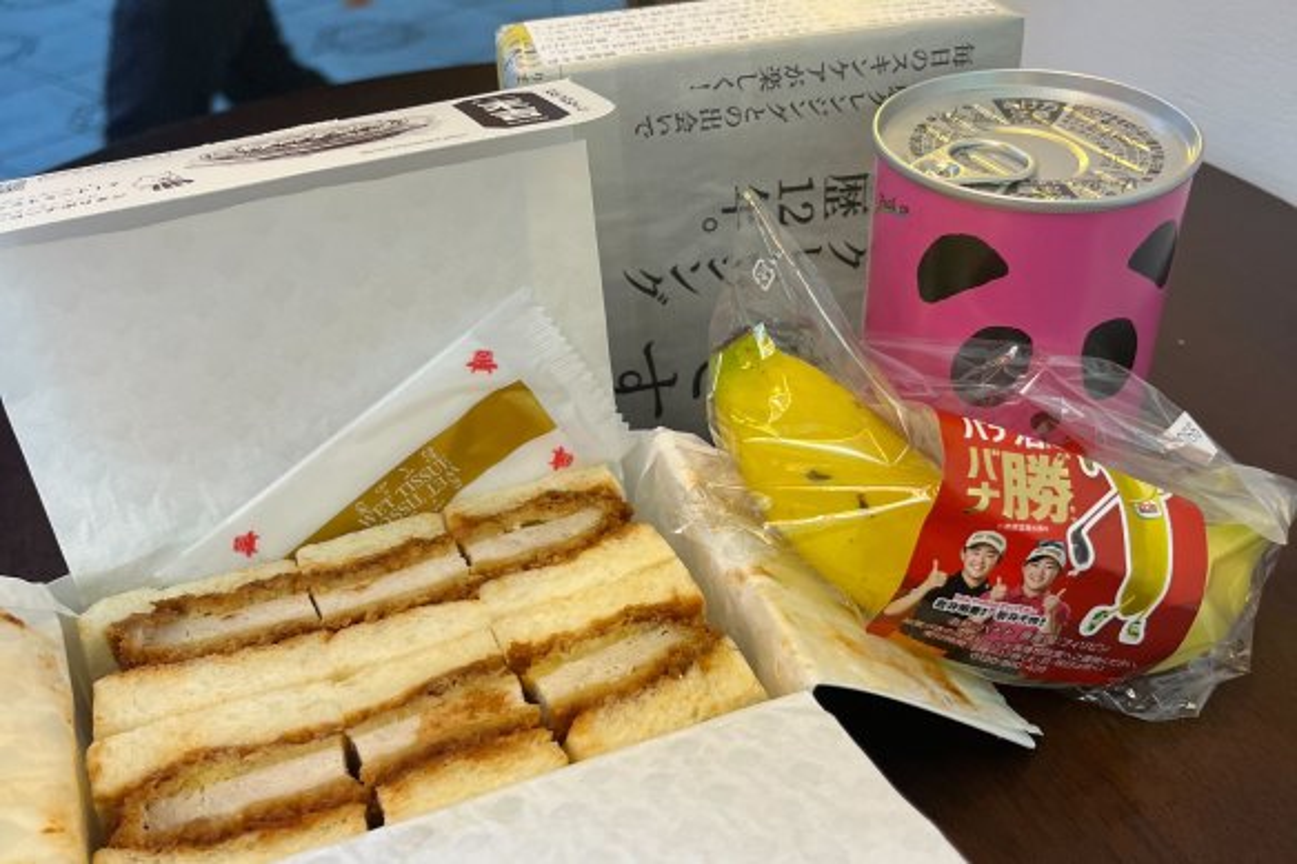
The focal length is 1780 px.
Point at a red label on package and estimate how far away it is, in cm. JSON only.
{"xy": [1047, 563], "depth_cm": 40.1}
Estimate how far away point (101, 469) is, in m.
0.442
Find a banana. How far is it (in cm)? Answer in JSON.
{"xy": [898, 491], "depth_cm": 41.5}
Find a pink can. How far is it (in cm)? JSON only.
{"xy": [1024, 229], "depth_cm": 41.9}
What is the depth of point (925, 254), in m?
0.440
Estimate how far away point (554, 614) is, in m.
0.446
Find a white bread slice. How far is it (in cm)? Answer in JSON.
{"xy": [269, 716], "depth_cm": 42.3}
